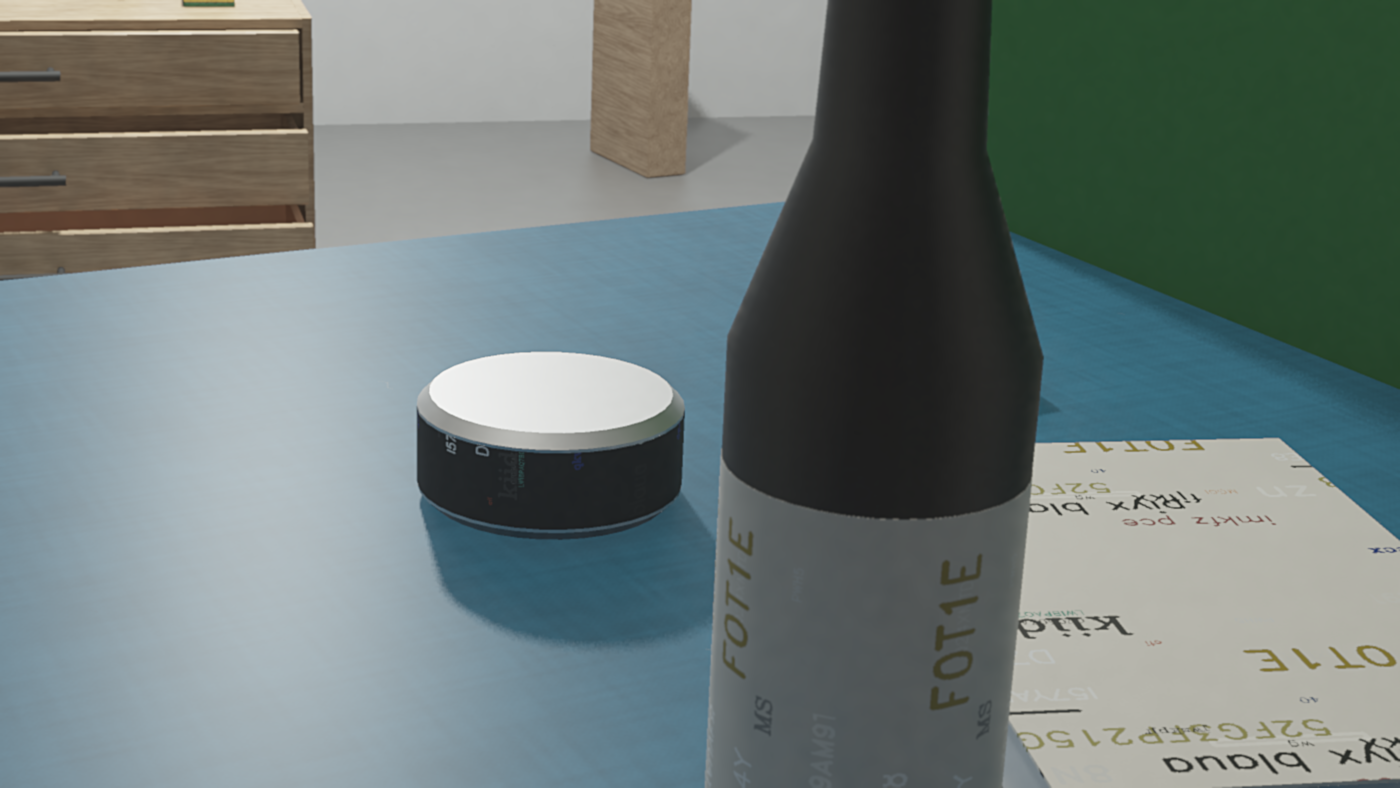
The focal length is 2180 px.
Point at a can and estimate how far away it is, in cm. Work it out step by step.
Position in the image: (550, 445)
Edges: (417, 446), (683, 446)
Span in pixels = 683 - 417 = 266 px
True span ≈ 8.3 cm
Distance from the camera = focal length * true span / span in pixels = 2180 * 8.3 / 266 = 68.0 cm
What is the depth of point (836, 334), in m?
0.387
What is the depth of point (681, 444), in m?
0.690
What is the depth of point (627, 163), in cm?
382.4
